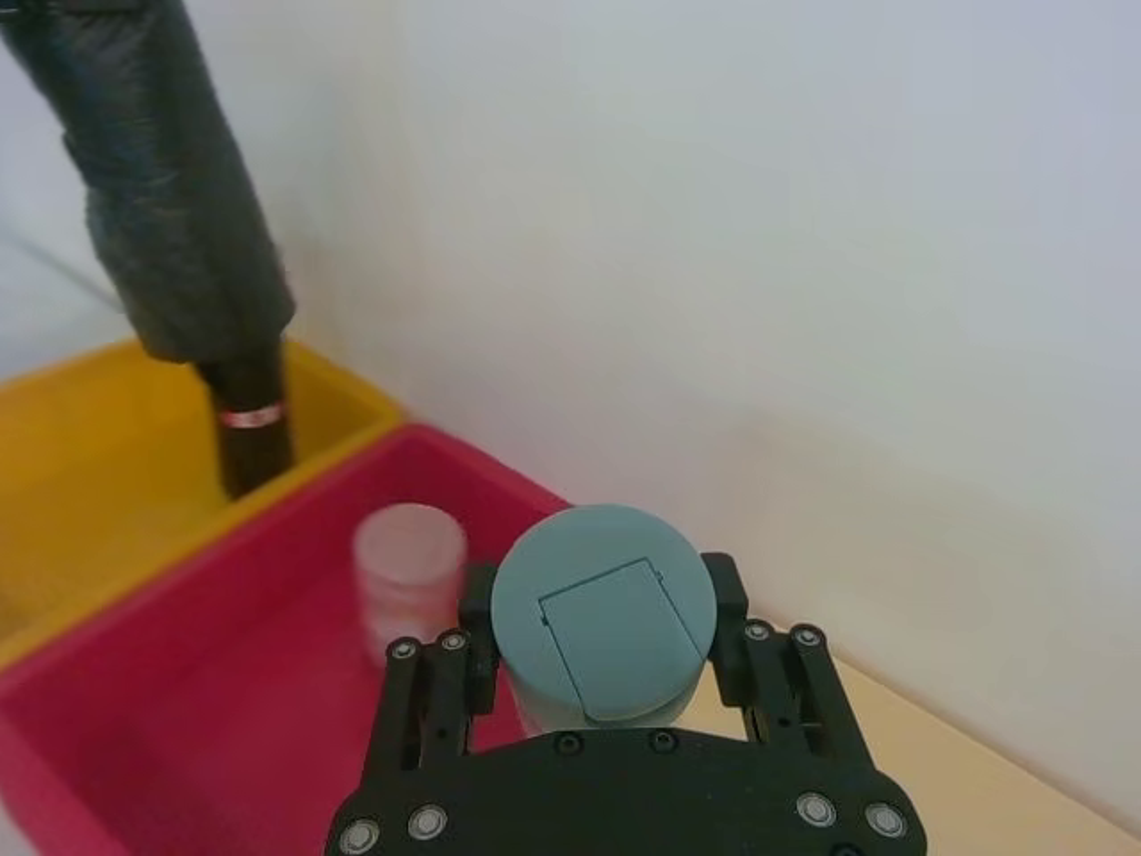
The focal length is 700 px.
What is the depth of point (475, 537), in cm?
42.2
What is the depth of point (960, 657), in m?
0.29
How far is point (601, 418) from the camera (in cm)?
34.8
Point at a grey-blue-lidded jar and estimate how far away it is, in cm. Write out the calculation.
Pixel: (603, 601)
Endpoints: (492, 622), (715, 610)
Span in the image = √((715 - 492)² + (622 - 610)²) = 223 px
Actual span ≈ 4.8 cm
Depth = focal length × actual span / span in the image = 700 × 4.8 / 223 = 15.1 cm
